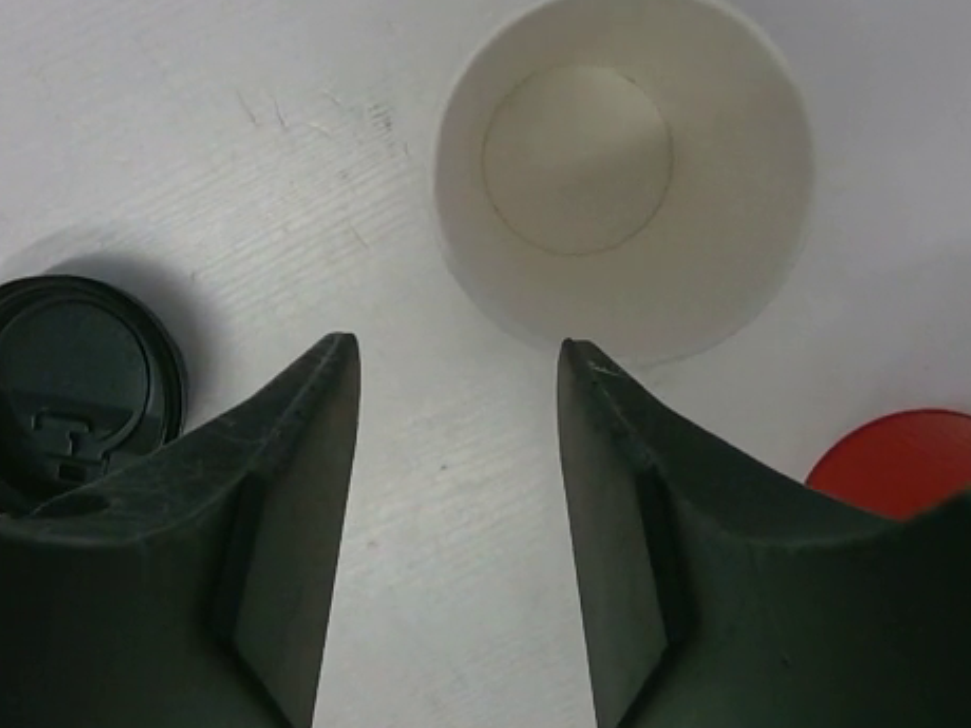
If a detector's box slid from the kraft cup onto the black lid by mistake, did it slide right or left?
left

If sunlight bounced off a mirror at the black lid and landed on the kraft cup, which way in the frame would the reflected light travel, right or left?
right

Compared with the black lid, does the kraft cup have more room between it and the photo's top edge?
no

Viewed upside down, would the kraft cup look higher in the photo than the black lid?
no

